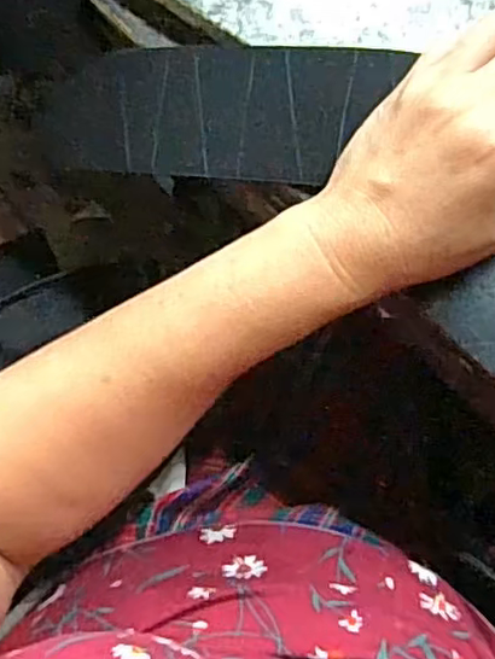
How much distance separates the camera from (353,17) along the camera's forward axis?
0.342 meters

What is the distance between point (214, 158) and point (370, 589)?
0.747 feet

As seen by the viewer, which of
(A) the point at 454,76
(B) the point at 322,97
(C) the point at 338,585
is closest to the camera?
(A) the point at 454,76

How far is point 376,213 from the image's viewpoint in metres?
0.293

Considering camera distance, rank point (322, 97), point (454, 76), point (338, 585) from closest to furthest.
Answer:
point (454, 76)
point (322, 97)
point (338, 585)

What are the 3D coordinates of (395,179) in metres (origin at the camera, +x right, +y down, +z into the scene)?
(0.061, -0.062, 0.289)

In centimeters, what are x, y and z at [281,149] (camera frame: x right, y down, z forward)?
(1.7, -8.8, 34.5)

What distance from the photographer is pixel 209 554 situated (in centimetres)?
39.9

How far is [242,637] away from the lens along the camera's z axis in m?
0.348

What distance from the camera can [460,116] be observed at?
10.90 inches

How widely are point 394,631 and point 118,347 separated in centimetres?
18.9

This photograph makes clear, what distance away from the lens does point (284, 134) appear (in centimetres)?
34.3

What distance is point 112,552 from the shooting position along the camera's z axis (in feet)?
1.391

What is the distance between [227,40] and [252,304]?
0.142 m

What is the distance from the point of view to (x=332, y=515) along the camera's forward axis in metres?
0.428

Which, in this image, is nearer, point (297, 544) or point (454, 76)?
point (454, 76)

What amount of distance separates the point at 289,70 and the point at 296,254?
100mm

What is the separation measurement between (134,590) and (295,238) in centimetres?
20.0

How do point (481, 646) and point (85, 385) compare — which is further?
point (481, 646)

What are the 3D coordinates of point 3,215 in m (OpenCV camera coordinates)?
(-0.206, -0.099, 0.616)

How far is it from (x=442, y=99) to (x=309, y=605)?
24.2cm

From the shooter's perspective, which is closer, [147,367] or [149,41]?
[147,367]

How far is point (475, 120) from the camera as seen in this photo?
27.5cm
